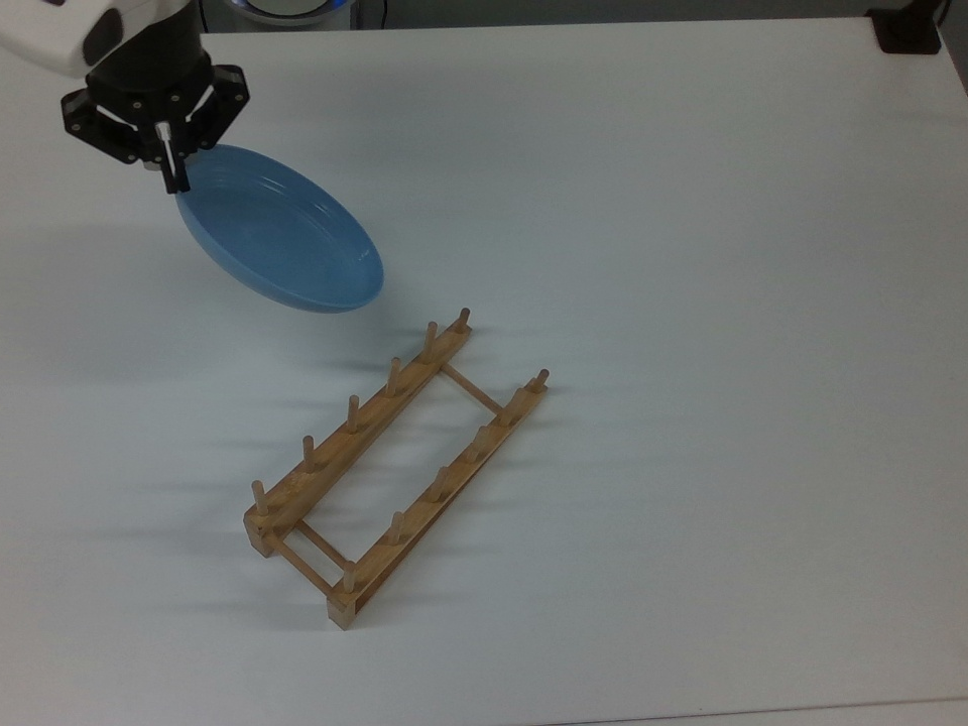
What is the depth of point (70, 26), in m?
0.48
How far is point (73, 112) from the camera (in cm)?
60.6
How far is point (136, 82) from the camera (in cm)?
56.0
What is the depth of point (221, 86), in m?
0.62
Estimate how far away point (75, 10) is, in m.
0.48
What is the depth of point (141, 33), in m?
0.53
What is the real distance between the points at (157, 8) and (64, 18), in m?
0.06
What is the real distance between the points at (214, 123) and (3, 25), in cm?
17.8
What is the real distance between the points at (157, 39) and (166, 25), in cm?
1.0
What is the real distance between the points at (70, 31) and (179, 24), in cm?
8.5
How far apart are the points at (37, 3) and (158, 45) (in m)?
0.08
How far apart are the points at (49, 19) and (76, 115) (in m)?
0.13
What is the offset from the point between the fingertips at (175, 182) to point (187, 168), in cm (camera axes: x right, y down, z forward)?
1.2, -0.6, -1.9
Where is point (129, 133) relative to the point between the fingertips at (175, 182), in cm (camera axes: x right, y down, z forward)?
-2.3, -2.5, -4.8
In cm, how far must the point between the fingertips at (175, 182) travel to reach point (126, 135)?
6.0
